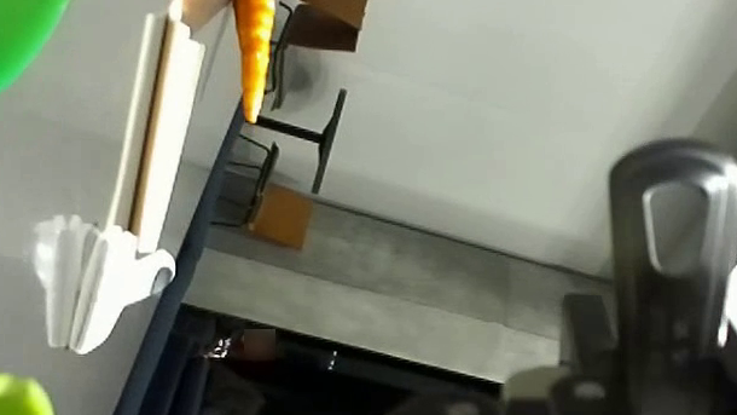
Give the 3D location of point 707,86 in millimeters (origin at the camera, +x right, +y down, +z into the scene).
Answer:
(1657, -597, 4214)

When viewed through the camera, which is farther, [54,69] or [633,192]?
[54,69]

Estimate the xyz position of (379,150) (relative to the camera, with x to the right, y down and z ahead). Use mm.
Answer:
(68, -293, 4679)

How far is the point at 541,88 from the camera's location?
4327 mm

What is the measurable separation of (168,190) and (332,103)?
3869 mm

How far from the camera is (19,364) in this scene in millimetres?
499

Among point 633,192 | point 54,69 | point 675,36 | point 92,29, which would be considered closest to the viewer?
point 633,192

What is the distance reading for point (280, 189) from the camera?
4.78 meters

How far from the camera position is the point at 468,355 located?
4.54 m

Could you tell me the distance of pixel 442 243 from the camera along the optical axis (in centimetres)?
489.5

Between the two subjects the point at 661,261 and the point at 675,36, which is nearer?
the point at 661,261

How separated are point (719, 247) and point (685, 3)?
13.730 ft

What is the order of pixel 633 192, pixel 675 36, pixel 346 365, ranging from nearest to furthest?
pixel 633 192, pixel 675 36, pixel 346 365

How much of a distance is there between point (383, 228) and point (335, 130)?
2.202 feet

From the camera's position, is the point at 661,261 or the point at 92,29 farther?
the point at 92,29

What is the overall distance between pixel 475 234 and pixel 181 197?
411.0cm

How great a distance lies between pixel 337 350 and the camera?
4.80 metres

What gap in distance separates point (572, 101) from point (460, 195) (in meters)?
0.81

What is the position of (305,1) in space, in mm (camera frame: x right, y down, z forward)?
(-263, -890, 4002)

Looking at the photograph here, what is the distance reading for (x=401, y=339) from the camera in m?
4.55

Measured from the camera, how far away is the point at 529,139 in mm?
4517

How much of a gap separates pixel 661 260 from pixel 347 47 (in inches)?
155.34

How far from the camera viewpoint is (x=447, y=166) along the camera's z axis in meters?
4.67
